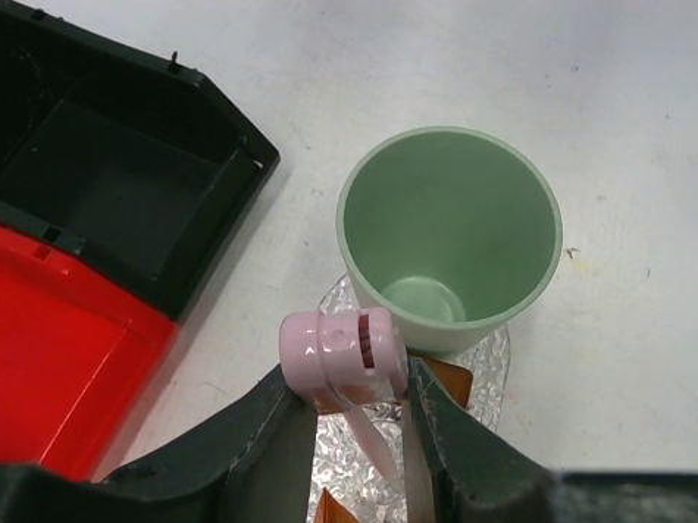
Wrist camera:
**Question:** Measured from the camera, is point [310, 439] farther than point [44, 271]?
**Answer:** No

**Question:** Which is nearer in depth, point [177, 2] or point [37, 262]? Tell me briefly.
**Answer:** point [37, 262]

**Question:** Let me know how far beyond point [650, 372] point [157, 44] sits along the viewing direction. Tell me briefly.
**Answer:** Roughly 10.9 cm.

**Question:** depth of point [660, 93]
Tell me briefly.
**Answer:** Approximately 40.8 cm.

